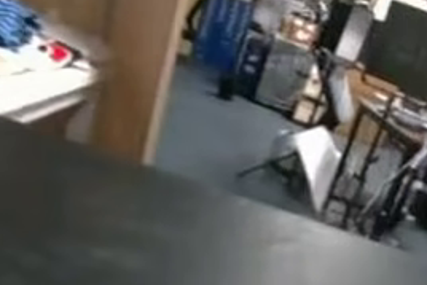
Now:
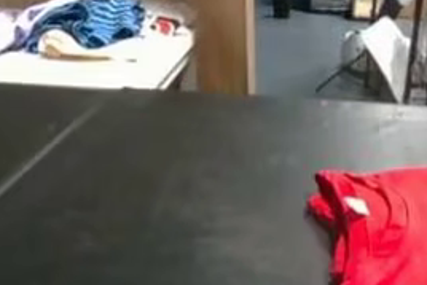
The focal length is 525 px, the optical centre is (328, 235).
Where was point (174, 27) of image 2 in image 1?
[71, 58]
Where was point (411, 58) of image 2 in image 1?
[339, 171]
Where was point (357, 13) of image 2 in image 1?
[297, 116]
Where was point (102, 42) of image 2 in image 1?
out of view
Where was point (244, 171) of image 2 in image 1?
[42, 260]
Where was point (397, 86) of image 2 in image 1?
[318, 194]
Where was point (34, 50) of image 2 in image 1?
out of view
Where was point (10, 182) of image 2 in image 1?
out of view
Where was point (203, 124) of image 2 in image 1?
[26, 176]
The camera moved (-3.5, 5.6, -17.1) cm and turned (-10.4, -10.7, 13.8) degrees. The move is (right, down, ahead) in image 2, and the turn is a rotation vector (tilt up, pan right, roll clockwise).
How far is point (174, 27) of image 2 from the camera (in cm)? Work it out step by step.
Match in image 1: (71, 58)
Lens distortion: small
Without the rotation = (71, 58) rotated by (10.4, 10.7, -13.8) degrees = (126, 20)
Parallax in x = 126 − 174 = -48 px
Pixels from centre = 126 − 328 = -202 px
Depth = (focal length × move right − pixels from centre × move ahead) ÷ parallax = (525 × (-3.5) − (-202) × (-17.1)) ÷ (-48) = (-1837.5 − 3454.2) ÷ (-48) = -5291.7 ÷ (-48) = 110.2 cm
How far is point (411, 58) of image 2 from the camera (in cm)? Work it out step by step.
Match in image 1: (339, 171)
Lens distortion: small
Without the rotation = (339, 171) rotated by (10.4, 10.7, -13.8) degrees = (412, 56)
Parallax in y = 56 − 58 = -2 px, too small to triangulate
Estimated depth ≈ 335.5 cm
